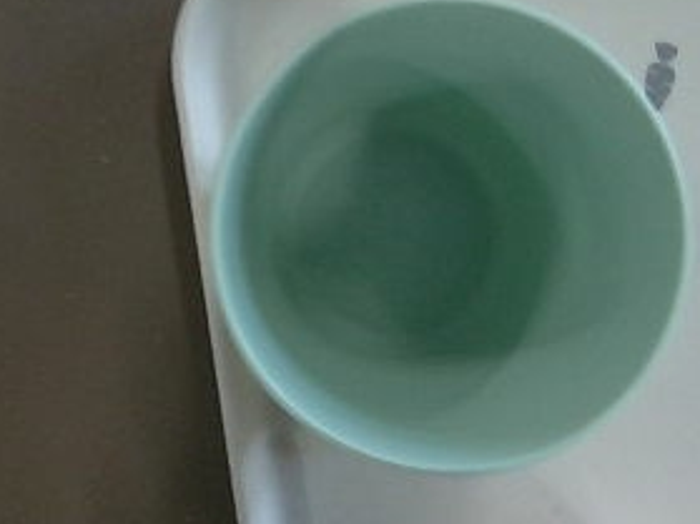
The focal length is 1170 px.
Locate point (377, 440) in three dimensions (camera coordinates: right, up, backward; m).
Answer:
(0.005, -0.030, -0.197)

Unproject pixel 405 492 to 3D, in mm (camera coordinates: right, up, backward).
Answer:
(13, -52, -270)

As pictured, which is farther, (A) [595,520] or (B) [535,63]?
(A) [595,520]

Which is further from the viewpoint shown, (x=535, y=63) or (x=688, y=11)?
(x=688, y=11)

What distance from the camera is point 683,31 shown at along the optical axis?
0.272 meters

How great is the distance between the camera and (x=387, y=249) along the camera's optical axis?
265 millimetres

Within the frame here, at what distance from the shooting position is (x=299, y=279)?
26.3 centimetres

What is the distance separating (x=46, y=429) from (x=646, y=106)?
0.495ft

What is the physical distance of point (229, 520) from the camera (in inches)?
10.52

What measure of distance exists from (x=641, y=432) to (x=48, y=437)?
0.135 metres

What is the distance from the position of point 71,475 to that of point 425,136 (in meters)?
0.109

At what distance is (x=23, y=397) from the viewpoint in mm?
263

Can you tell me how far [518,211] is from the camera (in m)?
0.256

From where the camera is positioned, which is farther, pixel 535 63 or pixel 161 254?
pixel 161 254

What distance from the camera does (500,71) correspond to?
0.220 meters

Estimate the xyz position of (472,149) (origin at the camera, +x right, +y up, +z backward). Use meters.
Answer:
(0.028, 0.025, -0.259)

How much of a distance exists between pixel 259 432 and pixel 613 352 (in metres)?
0.092

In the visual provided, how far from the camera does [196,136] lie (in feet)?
0.838

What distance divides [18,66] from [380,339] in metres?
0.101

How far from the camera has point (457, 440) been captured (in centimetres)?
20.5

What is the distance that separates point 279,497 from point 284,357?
6.3 cm
